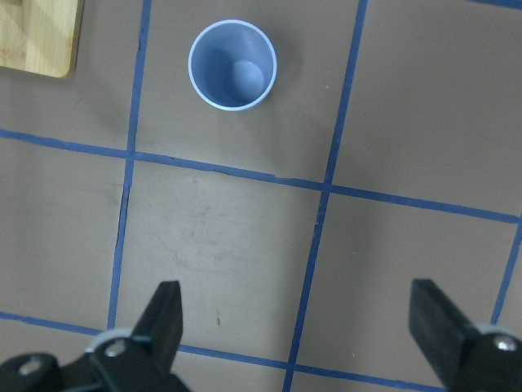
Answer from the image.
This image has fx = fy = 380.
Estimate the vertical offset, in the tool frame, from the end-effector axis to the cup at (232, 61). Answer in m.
Go 0.129 meters up.
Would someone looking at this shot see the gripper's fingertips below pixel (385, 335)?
No.
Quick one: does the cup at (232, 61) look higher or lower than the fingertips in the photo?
The cup at (232, 61) is higher in the photo.
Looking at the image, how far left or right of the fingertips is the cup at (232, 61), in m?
Just about 0.058 meters to the left.
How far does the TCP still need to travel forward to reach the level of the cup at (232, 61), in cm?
Roughly 30.6 centimeters.
